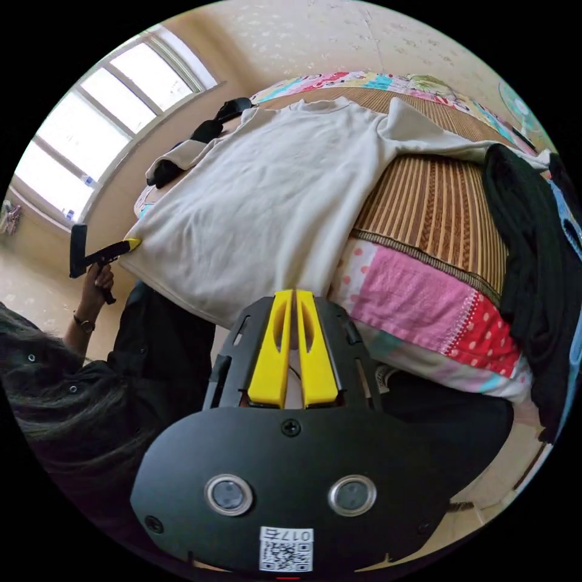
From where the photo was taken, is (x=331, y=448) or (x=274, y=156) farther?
(x=274, y=156)

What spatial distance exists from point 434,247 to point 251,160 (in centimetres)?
40.9

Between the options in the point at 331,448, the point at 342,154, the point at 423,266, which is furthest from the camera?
the point at 342,154

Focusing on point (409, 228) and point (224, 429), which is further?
point (409, 228)

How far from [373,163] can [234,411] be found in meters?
0.36

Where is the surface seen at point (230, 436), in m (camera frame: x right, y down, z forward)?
(-0.020, 0.044, 0.041)

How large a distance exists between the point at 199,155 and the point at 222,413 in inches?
33.80

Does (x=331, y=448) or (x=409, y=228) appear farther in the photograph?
(x=409, y=228)

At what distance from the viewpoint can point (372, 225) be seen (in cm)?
20.5

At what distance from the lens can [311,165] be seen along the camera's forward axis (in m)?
0.26

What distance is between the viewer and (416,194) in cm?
19.6

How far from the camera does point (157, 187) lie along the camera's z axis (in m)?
0.61

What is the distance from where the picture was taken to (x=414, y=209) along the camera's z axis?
19.2 centimetres

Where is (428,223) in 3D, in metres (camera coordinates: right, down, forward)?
(0.191, -0.104, 0.180)

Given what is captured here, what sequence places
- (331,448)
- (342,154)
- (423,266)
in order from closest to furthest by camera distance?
1. (331,448)
2. (423,266)
3. (342,154)

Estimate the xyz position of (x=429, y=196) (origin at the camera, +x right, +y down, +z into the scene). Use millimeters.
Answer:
(219, -161, 189)

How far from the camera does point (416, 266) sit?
0.568ft

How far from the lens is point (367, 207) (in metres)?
0.22

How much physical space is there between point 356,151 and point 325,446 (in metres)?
0.40

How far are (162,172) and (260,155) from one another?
0.62 metres

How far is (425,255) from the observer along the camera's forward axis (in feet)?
0.56

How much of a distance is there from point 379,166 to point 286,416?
0.35 meters

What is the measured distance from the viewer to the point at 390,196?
20.9 cm
